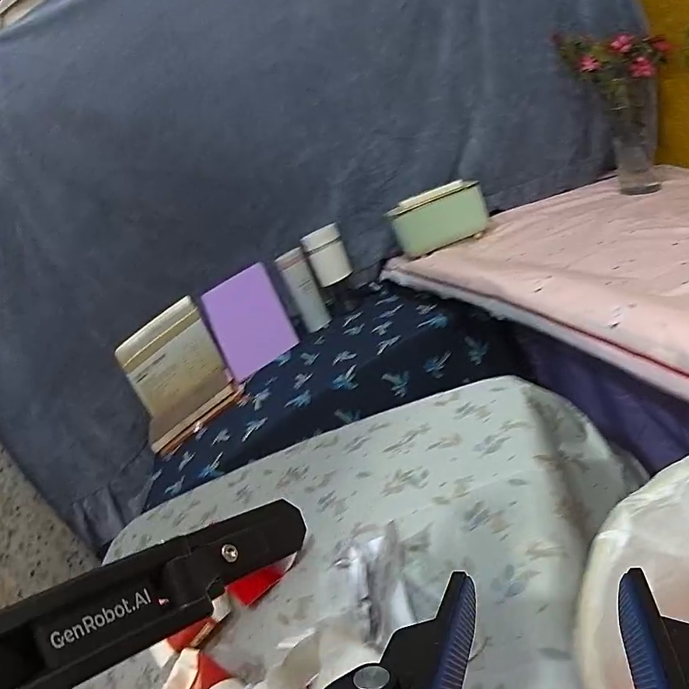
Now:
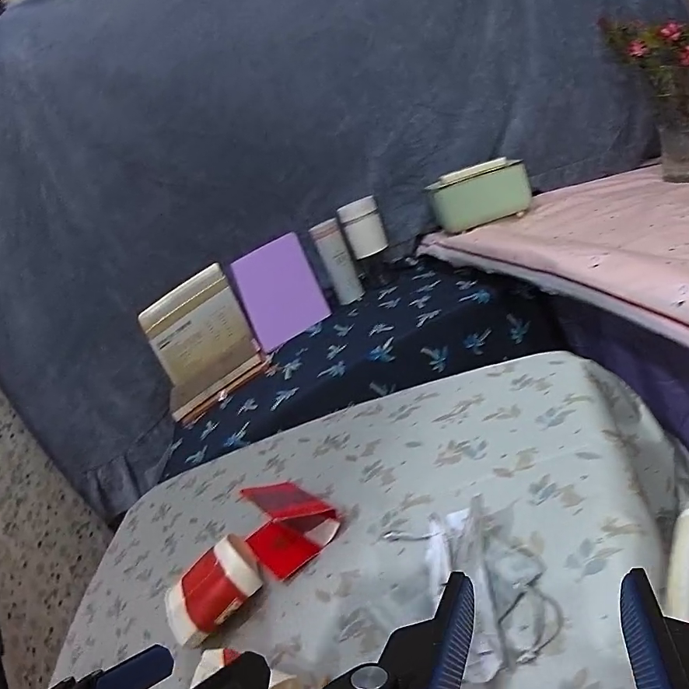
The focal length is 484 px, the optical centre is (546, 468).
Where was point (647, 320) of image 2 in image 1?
[583, 343]
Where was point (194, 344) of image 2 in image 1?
[169, 376]
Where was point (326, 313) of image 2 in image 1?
[294, 341]
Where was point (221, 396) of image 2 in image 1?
[196, 428]
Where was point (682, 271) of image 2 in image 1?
[619, 292]
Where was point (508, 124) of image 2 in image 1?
[465, 145]
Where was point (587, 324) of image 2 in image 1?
[542, 343]
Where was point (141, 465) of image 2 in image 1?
[124, 495]
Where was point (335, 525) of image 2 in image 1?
[294, 553]
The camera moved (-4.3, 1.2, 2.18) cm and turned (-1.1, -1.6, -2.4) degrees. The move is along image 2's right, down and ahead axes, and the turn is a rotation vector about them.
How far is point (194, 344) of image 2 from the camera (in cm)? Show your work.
Match in image 1: (169, 376)
Lens distortion: too large to triangulate
Depth by eye ≈ 78.1 cm
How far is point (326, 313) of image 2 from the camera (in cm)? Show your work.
Match in image 1: (294, 341)
Lens distortion: too large to triangulate
Depth by eye ≈ 89.2 cm
